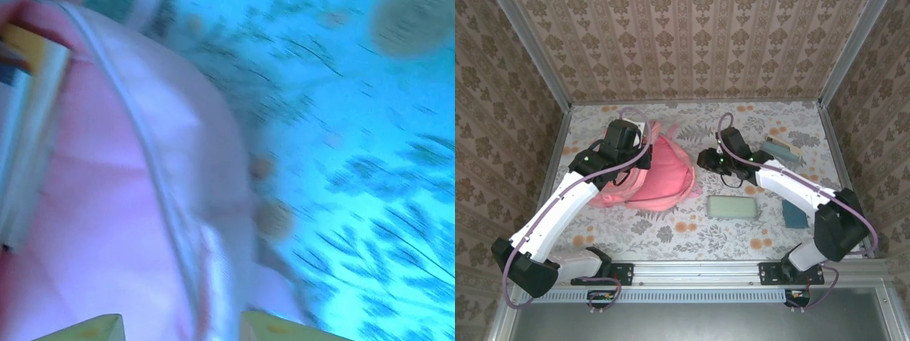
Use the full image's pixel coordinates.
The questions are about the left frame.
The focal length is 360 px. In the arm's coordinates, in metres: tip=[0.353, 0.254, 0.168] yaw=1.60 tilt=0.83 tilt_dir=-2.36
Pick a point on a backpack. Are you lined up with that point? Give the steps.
Backpack: pixel (110, 230)
Going straight down, the gripper lands at: (331, 277)
Error right in the image ≈ -0.139 m
Error up in the image ≈ 0.032 m
Image right, in the arm's axes = (cos(yaw), sin(yaw)) = (cos(1.60), sin(1.60)) = (-0.029, 1.000)
Image up, in the arm's axes = (-sin(yaw), cos(yaw)) = (-1.000, -0.029)
Move = error right × image right + error up × image up = -0.139 × (-0.029, 1.000) + 0.032 × (-1.000, -0.029) = (-0.028, -0.140) m
New position = tip + move = (0.353, 0.254) + (-0.028, -0.140) = (0.325, 0.114) m
Length of the move = √((-0.028)² + (-0.140)²) = 0.143 m
Lined up (within 0.02 m)? 0.143 ≥ 0.02, so no
